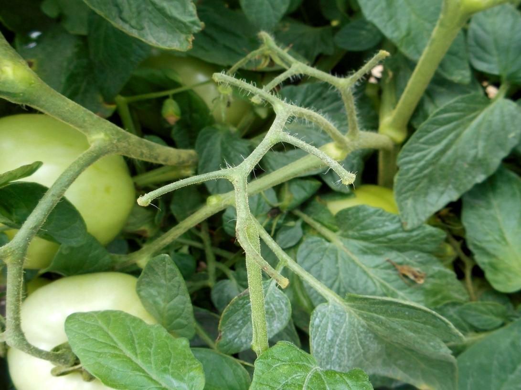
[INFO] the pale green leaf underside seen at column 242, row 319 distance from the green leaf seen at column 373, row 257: 3.7 inches
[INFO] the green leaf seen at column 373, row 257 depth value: 14.3 inches
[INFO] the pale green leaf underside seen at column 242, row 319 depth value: 11.9 inches
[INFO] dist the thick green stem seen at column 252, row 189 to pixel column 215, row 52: 3.5 inches
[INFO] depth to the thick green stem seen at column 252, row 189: 12.8 inches
